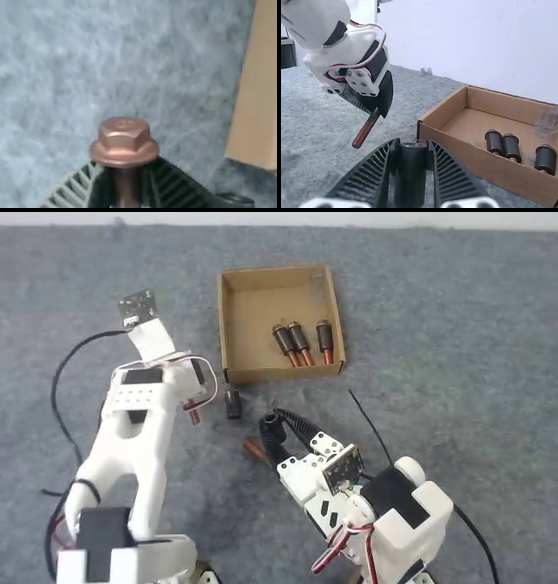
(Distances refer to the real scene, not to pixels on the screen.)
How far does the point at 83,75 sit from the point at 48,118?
0.024 m

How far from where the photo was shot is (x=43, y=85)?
0.527ft

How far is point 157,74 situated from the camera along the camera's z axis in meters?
0.172

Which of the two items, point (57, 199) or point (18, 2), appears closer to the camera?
point (57, 199)

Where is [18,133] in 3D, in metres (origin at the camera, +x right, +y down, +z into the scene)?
(-0.051, 0.013, 0.158)

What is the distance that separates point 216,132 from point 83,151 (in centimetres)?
6.3

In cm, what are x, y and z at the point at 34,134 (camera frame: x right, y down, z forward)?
(-4.5, 1.3, 15.9)

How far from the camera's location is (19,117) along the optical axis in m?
0.158

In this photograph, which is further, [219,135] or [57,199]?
[219,135]

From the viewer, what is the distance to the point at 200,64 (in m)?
0.175

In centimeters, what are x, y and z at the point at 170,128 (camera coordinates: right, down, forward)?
(1.5, 1.1, 17.0)

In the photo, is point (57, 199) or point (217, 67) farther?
point (217, 67)

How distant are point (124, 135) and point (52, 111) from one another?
0.056 m

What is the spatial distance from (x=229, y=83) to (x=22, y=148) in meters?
0.099

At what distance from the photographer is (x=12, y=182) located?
15.8 cm

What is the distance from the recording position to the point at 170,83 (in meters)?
0.172

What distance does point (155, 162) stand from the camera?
124mm

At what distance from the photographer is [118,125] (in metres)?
0.122

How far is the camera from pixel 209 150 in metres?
0.172

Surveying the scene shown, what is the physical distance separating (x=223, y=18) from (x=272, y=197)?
0.089m

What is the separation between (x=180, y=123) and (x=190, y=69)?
0.026 meters
